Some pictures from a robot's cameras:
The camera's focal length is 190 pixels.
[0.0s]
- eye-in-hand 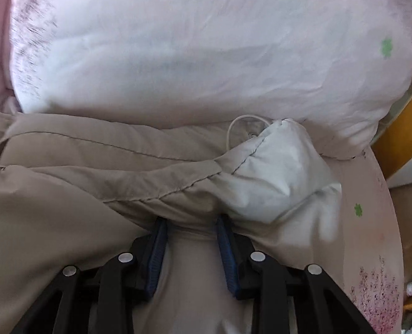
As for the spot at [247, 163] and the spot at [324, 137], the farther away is the spot at [324, 137].
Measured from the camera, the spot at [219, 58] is 10.5 centimetres away.
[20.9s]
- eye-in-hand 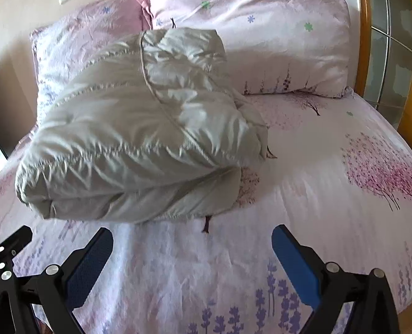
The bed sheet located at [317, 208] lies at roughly 19.9 centimetres from the camera.
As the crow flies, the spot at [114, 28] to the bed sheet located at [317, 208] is 58.3 centimetres.
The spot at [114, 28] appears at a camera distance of 36.4 centimetres.
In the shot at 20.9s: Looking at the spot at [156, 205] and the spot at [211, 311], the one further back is the spot at [156, 205].
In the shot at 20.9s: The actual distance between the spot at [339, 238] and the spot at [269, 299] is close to 10.4 centimetres.
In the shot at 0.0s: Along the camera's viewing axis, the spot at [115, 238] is 8.8 centimetres out.
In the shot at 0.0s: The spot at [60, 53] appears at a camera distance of 9.8 centimetres.
